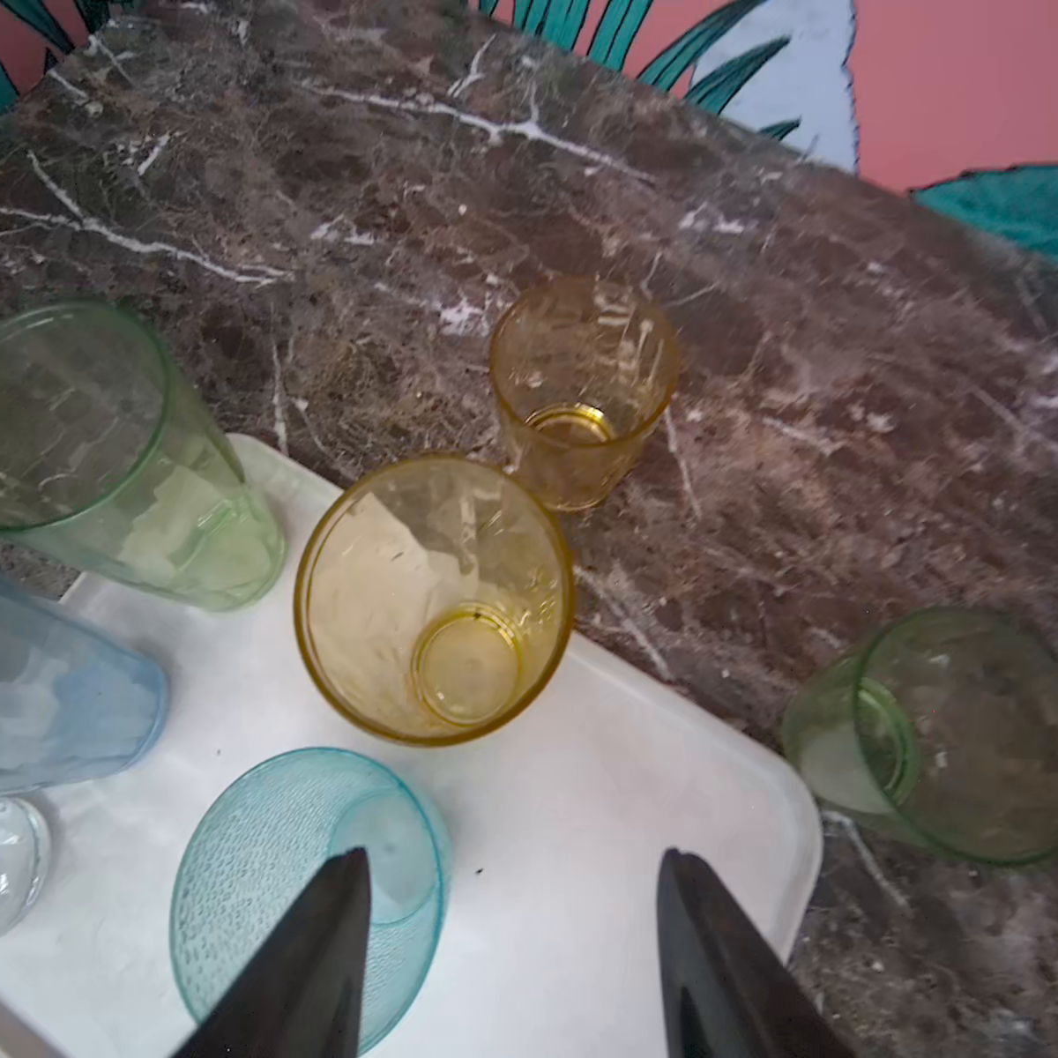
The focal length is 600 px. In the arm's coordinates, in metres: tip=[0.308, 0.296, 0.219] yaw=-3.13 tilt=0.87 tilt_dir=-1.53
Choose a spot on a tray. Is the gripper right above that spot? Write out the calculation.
Tray: at (584, 825)
Spot straight below the gripper: (511, 839)
Gap right in the picture ≈ 0.035 m
Gap up in the picture ≈ 0.006 m
Picture right, in the arm's axes = (cos(yaw), sin(yaw)) = (cos(-3.13), sin(-3.13)) = (-1.000, -0.012)
Picture up, in the arm's axes = (-sin(yaw), cos(yaw)) = (0.012, -1.000)
Move = gap right × picture right + gap up × picture up = 0.035 × (-1.000, -0.012) + 0.006 × (0.012, -1.000) = (-0.035, -0.006) m
New position = tip + move = (0.308, 0.296) + (-0.035, -0.006) = (0.273, 0.290) m
Length of the move = √((-0.035)² + (-0.006)²) = 0.036 m
Lined up (within 0.02 m)? 0.036 ≥ 0.02, so no
